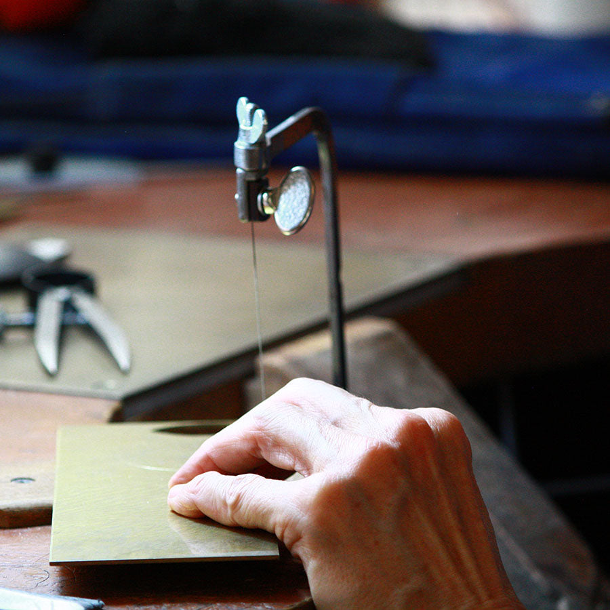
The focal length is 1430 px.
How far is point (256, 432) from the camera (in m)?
0.589
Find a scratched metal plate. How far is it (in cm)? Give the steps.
Position in the image: (135, 499)
Endpoints: (57, 469), (277, 556)
Size in pixels = sqrt((277 - 57)^2 + (556 - 469)^2) = 237 px
Actual size ≈ 9.8 cm
Distance from the camera = focal length * actual size / size in pixels = 1430 * 9.8 / 237 = 59.1 cm
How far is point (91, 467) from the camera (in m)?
0.630
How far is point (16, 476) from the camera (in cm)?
65.8
